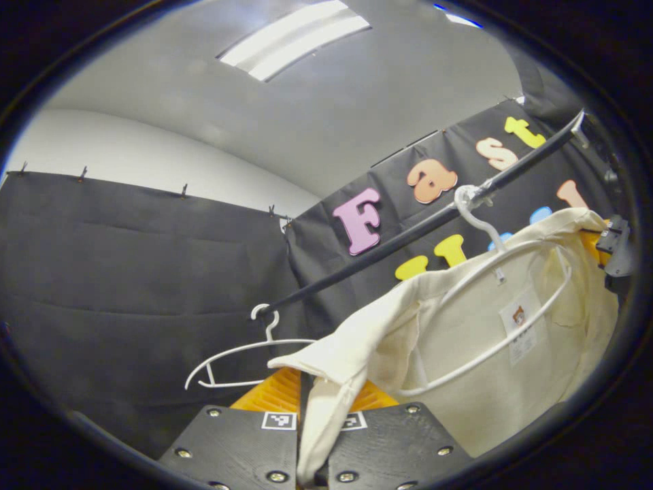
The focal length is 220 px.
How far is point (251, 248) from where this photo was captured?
44.85 inches

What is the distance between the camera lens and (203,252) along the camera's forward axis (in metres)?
0.89

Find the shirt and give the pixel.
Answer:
(475, 381)

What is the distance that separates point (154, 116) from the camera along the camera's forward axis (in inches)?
43.55

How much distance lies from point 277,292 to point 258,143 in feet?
5.45

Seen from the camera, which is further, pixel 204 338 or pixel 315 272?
pixel 315 272

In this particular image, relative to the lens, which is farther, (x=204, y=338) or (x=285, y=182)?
(x=285, y=182)

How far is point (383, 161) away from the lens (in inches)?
44.68

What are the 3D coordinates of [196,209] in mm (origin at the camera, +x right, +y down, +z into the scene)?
(-711, -227, 1029)

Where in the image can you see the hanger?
(489,299)

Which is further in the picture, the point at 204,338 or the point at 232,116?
the point at 232,116

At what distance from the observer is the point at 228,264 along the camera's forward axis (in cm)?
95.4

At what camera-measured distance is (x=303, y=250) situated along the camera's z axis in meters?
1.30

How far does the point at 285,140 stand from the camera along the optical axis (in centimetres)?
188.9

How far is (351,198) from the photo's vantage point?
1.22 meters

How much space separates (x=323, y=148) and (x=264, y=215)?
3.861ft

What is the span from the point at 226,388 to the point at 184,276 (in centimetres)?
52.9

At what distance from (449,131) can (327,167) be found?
159.3cm

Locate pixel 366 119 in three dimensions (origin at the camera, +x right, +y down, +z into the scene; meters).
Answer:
(0.421, -1.417, 1.815)
